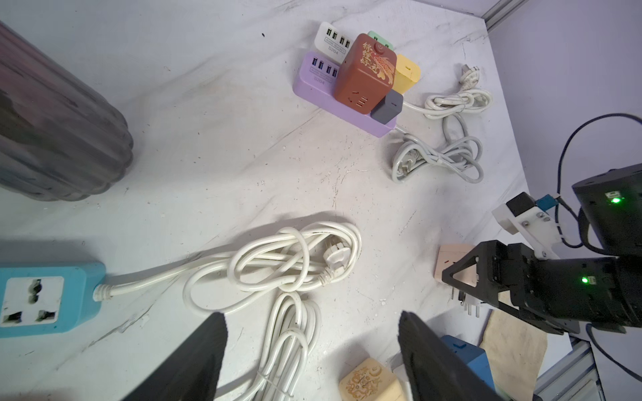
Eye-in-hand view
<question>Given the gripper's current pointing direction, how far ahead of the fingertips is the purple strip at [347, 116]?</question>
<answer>28.7 cm</answer>
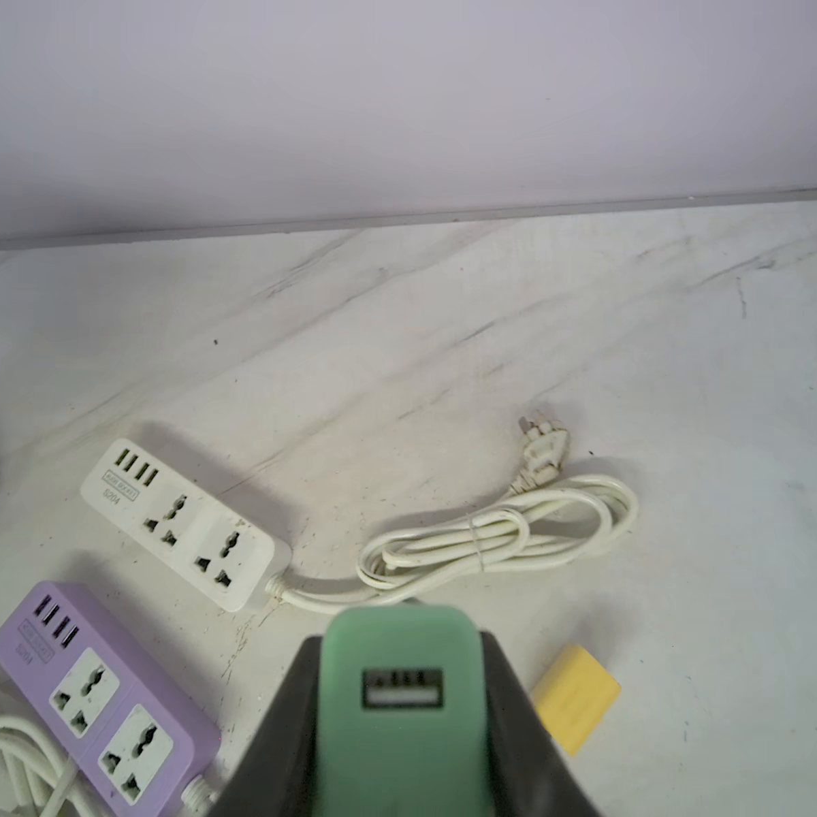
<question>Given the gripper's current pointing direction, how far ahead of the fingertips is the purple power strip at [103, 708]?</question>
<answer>10.5 cm</answer>
